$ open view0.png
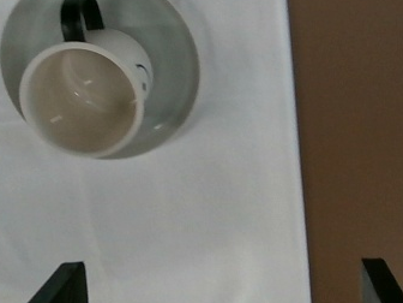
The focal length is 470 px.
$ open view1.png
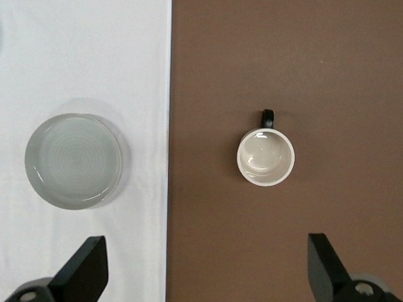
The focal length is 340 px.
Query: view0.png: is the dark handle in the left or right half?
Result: left
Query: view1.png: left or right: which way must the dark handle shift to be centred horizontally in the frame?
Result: left
